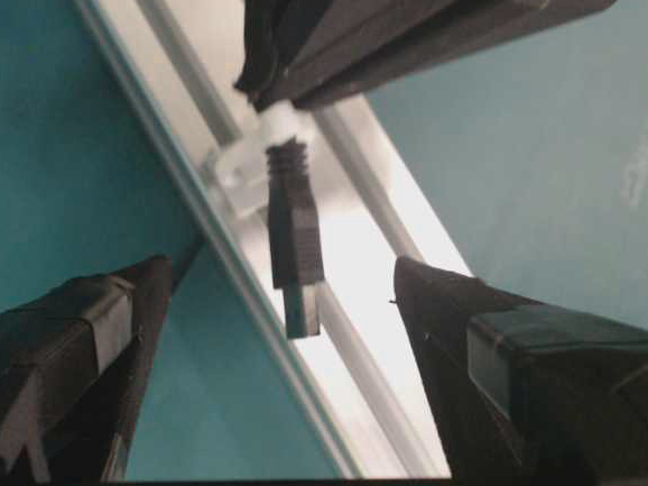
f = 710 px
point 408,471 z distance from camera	0.197m
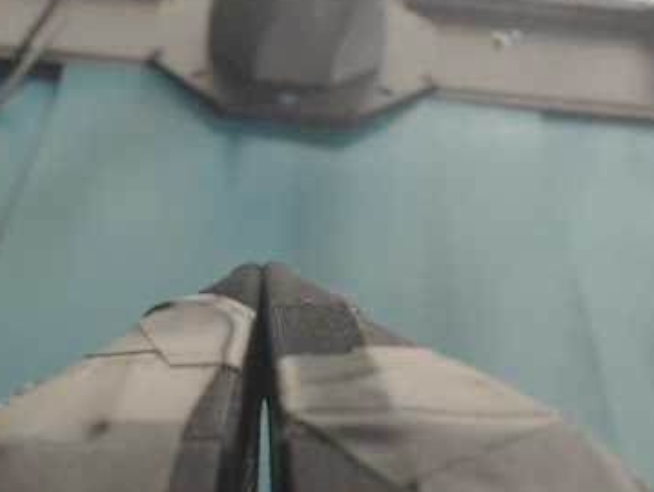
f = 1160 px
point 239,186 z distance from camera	0.715m
